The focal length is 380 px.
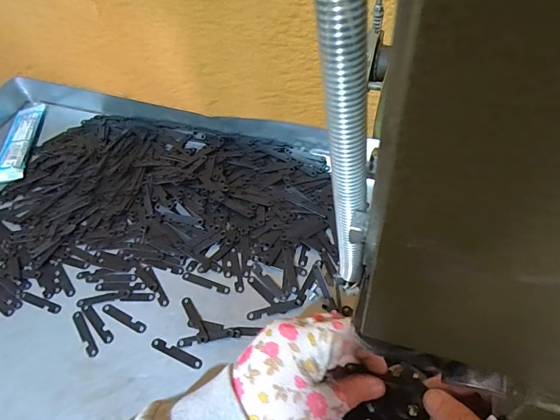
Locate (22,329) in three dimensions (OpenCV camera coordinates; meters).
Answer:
(-0.243, 0.113, 0.377)

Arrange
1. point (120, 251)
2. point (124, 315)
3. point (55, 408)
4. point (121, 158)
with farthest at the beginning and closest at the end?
point (121, 158)
point (120, 251)
point (124, 315)
point (55, 408)

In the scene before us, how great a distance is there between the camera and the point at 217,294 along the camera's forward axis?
375 millimetres

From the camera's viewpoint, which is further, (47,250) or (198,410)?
(47,250)

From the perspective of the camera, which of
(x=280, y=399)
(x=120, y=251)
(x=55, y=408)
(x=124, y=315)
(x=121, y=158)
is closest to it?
(x=280, y=399)

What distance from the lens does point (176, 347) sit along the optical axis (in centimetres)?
34.9

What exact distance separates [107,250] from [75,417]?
6.27 inches

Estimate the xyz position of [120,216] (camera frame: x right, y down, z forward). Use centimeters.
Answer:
(-17.9, 0.8, 44.1)

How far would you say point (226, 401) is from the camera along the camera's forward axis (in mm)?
233

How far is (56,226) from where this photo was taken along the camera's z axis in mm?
446

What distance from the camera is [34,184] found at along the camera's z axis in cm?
49.4

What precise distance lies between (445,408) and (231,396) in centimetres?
13.8

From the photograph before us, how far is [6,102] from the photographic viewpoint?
559 millimetres

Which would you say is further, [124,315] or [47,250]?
[47,250]

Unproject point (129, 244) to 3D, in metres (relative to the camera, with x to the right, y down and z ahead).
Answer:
(-0.161, 0.038, 0.420)

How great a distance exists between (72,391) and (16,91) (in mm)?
440

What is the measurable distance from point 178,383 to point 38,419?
0.380ft

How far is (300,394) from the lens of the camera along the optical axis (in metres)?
0.23

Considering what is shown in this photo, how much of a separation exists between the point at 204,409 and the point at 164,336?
131 mm

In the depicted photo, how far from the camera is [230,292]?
0.38 meters

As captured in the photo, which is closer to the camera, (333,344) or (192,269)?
(333,344)

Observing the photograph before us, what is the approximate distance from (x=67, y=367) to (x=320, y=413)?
24.2 centimetres

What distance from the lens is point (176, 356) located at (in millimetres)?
345
